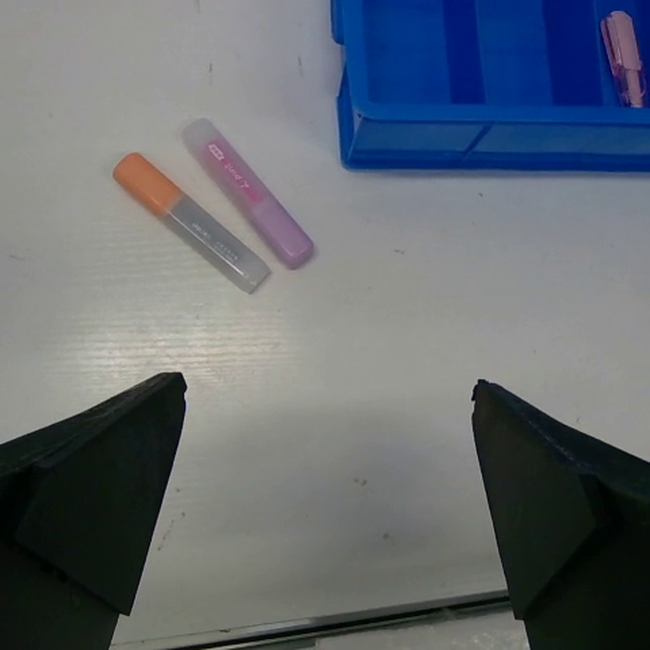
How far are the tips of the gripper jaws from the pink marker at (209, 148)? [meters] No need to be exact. around 0.26 metres
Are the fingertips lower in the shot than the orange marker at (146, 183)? yes
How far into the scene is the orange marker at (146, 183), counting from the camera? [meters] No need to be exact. around 0.34 metres
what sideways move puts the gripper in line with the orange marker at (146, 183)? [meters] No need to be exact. left: 0.12 metres
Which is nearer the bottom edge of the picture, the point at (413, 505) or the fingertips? the point at (413, 505)
